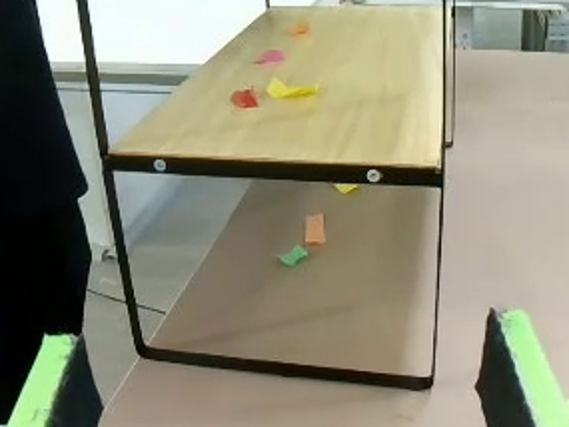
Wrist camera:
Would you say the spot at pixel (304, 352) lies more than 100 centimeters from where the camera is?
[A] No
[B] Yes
A
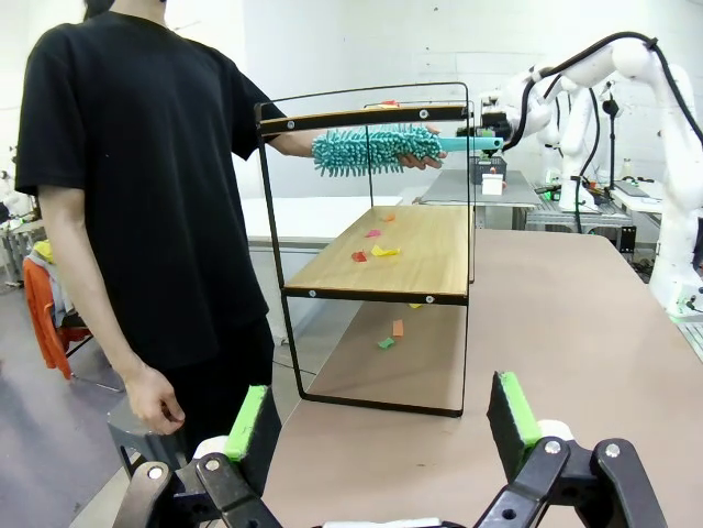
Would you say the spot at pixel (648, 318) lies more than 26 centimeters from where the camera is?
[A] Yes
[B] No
A
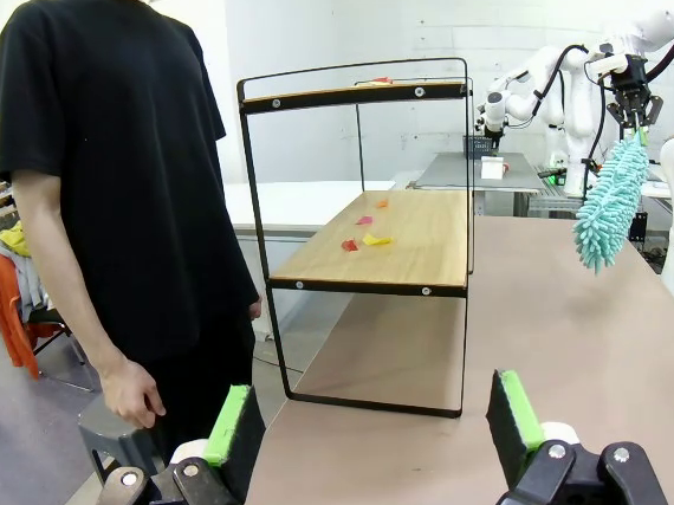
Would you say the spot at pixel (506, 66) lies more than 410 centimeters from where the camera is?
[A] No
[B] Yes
A
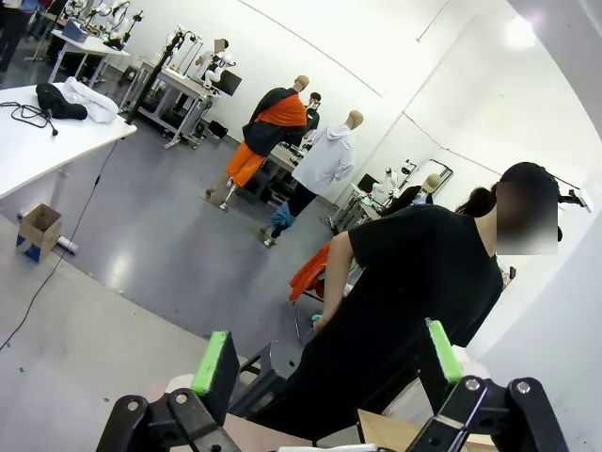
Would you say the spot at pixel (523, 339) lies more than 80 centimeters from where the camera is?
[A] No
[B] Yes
B
